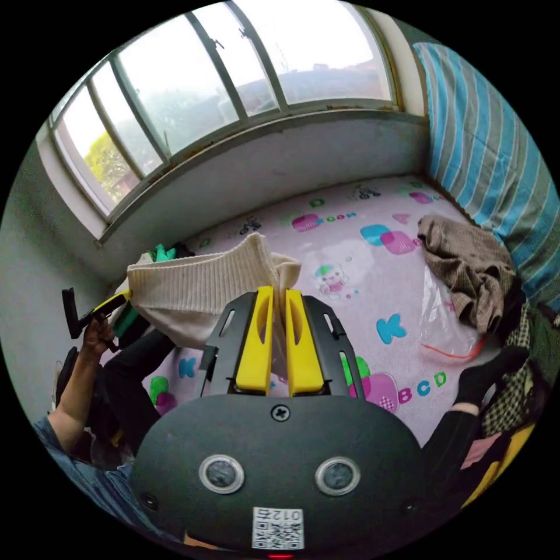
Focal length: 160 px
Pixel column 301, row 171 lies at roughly 69 centimetres from the camera.
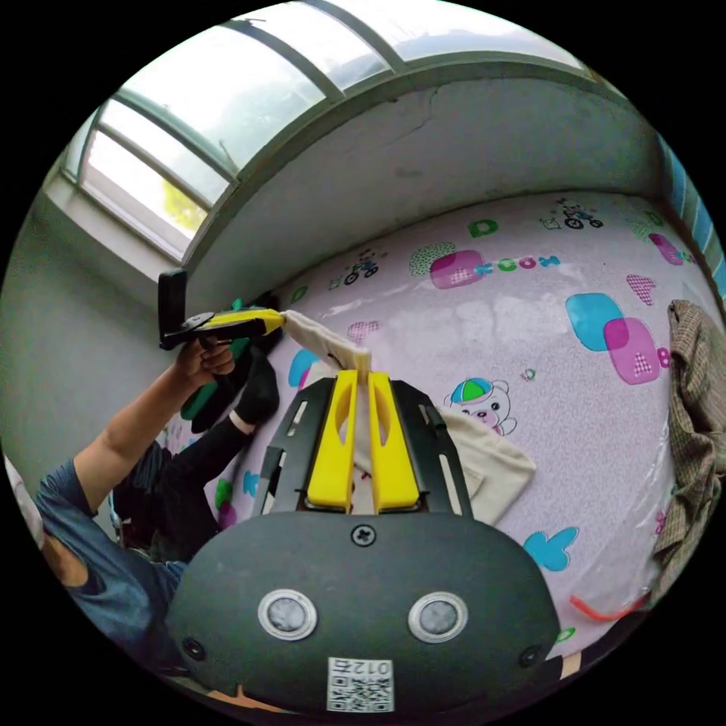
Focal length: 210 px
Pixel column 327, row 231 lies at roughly 59 centimetres from the camera.
